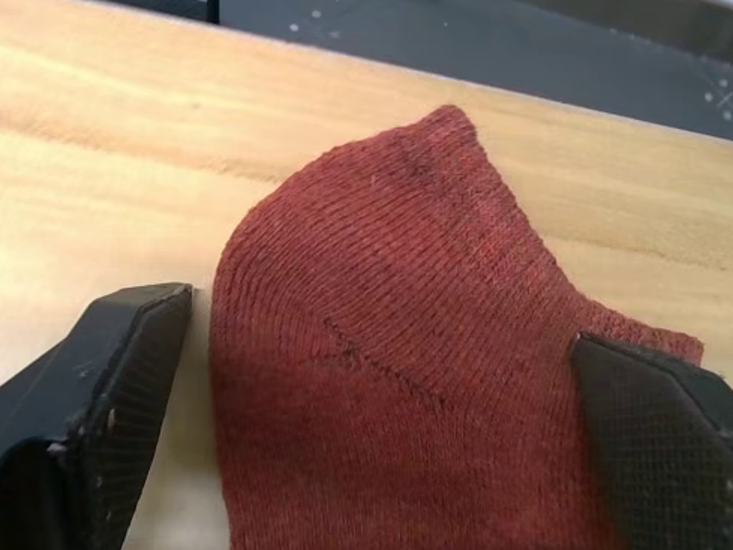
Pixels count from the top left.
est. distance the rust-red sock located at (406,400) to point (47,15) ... 10.3cm.
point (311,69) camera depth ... 12.2cm.
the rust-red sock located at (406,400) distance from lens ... 9.3cm.
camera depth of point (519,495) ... 9.3cm.
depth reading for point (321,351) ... 9.4cm.
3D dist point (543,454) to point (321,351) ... 4.3cm.
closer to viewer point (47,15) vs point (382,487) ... Point (382,487).
